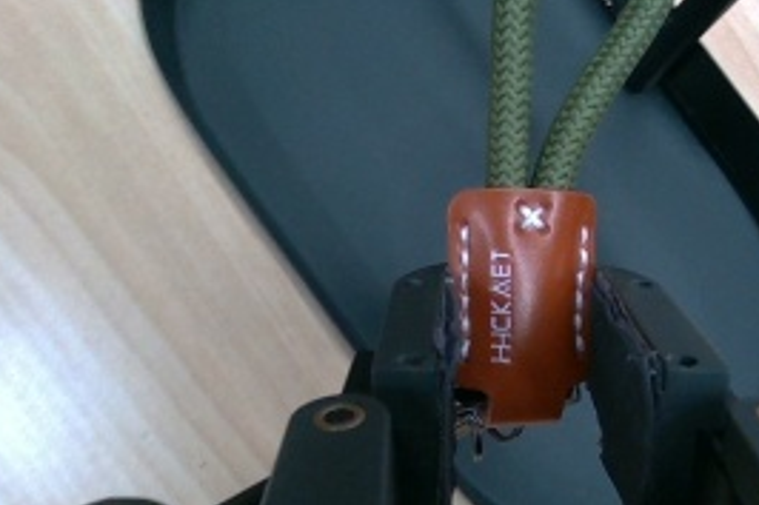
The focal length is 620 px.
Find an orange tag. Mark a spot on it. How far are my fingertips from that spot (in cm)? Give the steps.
Where the fingertips would meet: at (518, 318), depth ~ 11.2 cm
Orange tag: at (523, 232), depth ~ 9.8 cm
Forward = object depth - fingertip depth = 9.8 - 11.2 = -1.4 cm
Right of the fingertips ~ 0.0 cm
Down from the fingertips ~ -1.4 cm
Straight-line distance = sqrt(forward**2 + right**2 + down**2) = sqrt((-1.4)**2 + 0.0**2 + (-1.4)**2) = 2.0 cm
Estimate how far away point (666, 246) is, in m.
0.232
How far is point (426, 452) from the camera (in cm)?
7.7
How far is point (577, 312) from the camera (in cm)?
10.4
